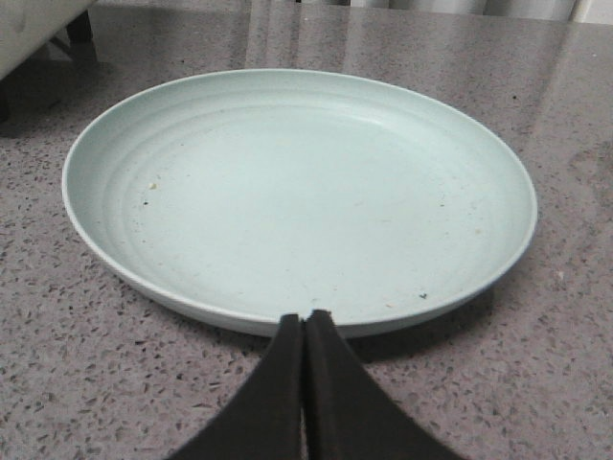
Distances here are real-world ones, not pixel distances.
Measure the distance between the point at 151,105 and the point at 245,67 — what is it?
135 mm

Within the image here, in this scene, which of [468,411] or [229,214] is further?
[229,214]

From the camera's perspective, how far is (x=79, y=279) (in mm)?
183

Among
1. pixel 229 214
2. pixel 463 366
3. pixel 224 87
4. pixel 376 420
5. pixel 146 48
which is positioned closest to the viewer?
pixel 376 420

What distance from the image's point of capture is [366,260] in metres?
0.200

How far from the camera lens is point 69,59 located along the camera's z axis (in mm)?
354

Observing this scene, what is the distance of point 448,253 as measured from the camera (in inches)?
8.07

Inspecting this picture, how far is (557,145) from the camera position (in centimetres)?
30.1

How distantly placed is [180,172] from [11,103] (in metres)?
0.139

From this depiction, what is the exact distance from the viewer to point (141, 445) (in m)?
0.136

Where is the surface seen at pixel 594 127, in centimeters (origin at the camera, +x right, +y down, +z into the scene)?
(19.5, -6.3, 32.5)

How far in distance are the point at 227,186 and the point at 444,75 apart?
239mm

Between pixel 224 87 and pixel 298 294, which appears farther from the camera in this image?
pixel 224 87

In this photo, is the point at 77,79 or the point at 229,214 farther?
the point at 77,79

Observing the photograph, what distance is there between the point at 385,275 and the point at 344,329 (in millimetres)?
57

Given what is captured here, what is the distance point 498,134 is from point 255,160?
0.536 feet

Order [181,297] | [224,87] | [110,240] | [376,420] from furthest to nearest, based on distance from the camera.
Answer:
[224,87] → [110,240] → [181,297] → [376,420]

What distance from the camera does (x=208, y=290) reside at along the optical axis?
18.0 cm

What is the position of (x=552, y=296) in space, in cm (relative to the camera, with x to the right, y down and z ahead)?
(9.9, 3.1, 19.4)

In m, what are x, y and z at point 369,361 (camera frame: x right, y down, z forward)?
(0.020, 0.049, 0.163)

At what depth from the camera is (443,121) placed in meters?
0.266

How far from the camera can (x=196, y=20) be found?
0.456 m

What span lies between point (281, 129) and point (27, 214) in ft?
0.456
